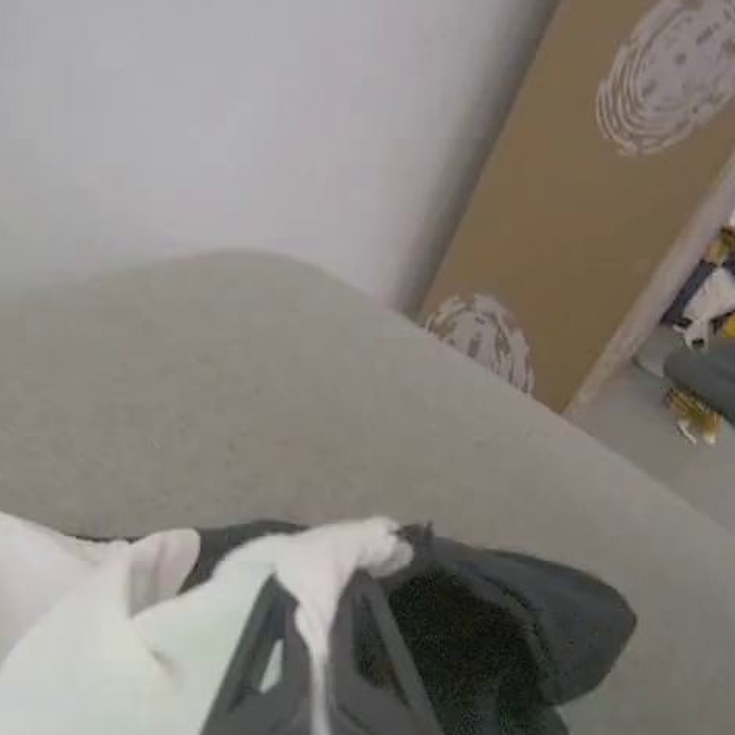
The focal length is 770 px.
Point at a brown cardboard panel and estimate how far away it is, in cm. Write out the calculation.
Location: (644, 140)
Edges: (536, 59), (717, 177)
Apparent size = sqrt((717 - 536)^2 + (177 - 59)^2) = 216 px
Real size ≈ 23.6 cm
Distance = focal length * real size / apparent size = 770 * 23.6 / 216 = 84.1 cm
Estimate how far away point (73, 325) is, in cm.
41.2
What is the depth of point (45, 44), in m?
0.46
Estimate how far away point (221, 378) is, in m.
0.41
